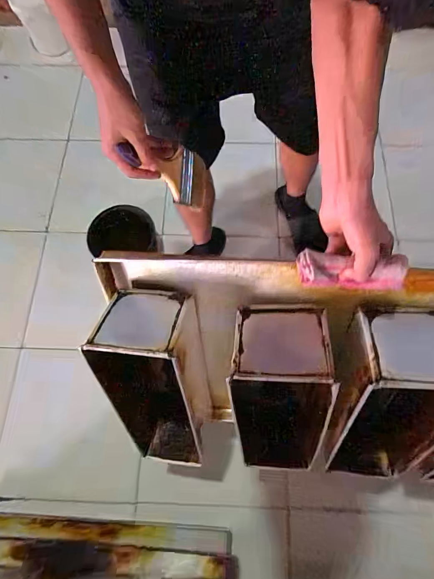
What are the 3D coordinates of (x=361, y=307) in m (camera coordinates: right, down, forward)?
(0.202, 0.025, 0.464)

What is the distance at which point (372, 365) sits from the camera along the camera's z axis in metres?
0.407

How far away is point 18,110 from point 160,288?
5.082ft

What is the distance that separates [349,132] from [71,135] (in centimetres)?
125.5

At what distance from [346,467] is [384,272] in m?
0.526

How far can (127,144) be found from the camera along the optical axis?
468mm

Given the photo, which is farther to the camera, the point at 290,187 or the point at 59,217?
the point at 59,217

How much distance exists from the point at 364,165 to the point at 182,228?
84.9 centimetres

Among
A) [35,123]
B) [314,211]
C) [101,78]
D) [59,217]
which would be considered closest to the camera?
[101,78]

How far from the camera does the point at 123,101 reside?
442mm

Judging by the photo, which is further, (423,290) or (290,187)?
(290,187)

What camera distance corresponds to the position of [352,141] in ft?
1.225

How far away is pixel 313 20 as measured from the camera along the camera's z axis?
0.373 meters

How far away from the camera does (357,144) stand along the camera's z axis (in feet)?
1.224

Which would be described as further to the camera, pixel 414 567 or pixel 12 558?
pixel 414 567

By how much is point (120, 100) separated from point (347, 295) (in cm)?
40.4

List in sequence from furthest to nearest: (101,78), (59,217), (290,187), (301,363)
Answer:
(59,217)
(290,187)
(301,363)
(101,78)

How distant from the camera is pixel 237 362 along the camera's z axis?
0.430 m

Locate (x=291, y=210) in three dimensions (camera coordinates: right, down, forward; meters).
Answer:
(0.248, -0.262, 1.100)

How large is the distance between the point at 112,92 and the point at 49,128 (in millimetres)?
1481

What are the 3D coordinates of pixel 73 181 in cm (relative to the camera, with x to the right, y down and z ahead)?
(-55.7, -41.6, 128.6)

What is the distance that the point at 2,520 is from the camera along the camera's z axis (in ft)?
3.063

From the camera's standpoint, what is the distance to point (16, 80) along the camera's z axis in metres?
1.559
